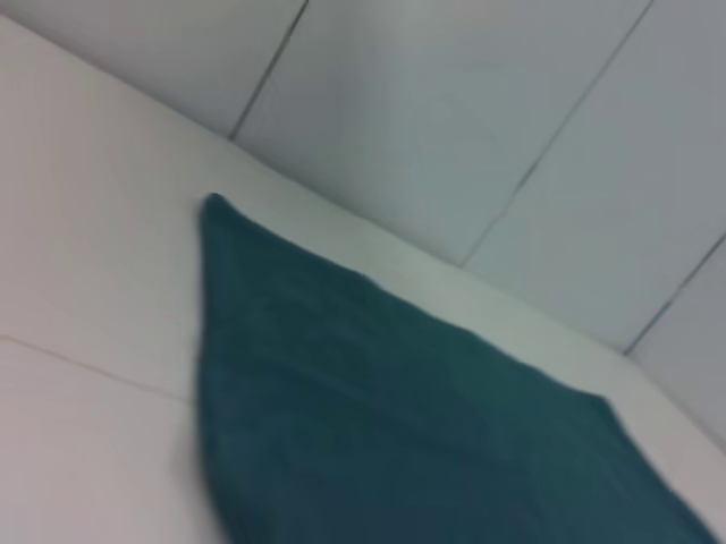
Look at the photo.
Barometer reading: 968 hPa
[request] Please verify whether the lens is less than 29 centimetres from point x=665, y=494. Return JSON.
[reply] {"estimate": false}
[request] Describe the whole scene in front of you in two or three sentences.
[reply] I see a pale, off-white surface with a dark teal, fabric-like item spread across the lower part of the view. Beyond the surface are light grey panels separated by thin dark lines. The image is tilted and rather blurry, so fine details are hard to make out.
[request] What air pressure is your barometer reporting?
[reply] 968 hPa
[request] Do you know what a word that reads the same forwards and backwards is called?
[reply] A palindrome
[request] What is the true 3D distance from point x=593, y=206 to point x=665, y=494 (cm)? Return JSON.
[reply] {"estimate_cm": 52.4}
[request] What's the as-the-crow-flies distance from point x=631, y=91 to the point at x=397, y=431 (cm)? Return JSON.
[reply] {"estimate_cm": 74.5}
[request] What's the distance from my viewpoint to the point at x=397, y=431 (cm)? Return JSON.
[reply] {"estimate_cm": 46.8}
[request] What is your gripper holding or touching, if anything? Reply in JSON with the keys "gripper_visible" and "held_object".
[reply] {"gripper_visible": false, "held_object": null}
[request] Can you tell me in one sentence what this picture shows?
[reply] A blurry, tilted view shows a dark teal piece of what looks like fabric lying on a pale surface, with light grey panels behind it.
